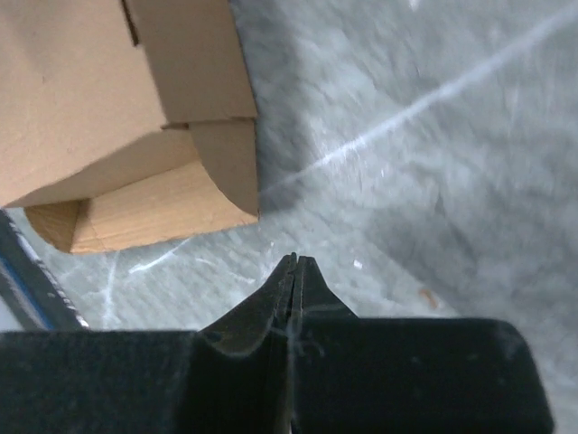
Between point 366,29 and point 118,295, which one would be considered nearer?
point 366,29

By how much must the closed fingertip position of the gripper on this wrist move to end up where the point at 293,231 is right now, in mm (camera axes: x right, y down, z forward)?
(-2, -11, 44)

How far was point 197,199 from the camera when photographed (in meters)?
0.208

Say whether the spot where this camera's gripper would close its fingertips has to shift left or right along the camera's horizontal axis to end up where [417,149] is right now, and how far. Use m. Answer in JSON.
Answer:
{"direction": "right", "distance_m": 0.045}

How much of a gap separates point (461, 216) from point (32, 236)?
0.379m

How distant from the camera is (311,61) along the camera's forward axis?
0.164 metres

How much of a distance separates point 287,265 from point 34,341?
3.84 inches

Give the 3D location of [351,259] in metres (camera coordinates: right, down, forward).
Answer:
(0.029, 0.019, 0.178)

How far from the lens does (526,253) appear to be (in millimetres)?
135

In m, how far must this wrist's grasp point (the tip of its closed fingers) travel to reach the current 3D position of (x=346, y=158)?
0.050

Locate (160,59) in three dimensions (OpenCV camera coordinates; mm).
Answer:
(-48, -59, 148)

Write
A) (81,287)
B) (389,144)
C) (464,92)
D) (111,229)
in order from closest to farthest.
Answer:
(464,92)
(389,144)
(111,229)
(81,287)

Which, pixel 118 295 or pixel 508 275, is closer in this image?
pixel 508 275

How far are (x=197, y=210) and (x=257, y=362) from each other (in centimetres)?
17.0

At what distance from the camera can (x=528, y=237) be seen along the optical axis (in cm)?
13.3

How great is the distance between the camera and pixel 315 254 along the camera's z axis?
189 mm

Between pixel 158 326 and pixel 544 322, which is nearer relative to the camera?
pixel 544 322

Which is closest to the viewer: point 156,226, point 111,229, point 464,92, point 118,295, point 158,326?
point 464,92

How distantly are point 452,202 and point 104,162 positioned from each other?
0.501ft

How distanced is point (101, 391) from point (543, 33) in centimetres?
14.4

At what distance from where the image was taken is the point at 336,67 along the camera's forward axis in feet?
0.518

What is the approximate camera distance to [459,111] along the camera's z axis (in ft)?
0.445

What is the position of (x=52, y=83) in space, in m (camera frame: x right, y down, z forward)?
(-0.108, -0.061, 0.185)

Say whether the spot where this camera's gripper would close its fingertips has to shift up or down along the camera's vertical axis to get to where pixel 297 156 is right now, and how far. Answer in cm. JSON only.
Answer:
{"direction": "up", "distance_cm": 4.6}

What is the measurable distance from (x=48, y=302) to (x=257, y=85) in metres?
0.329

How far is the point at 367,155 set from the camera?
0.527 ft

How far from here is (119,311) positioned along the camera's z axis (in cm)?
31.5
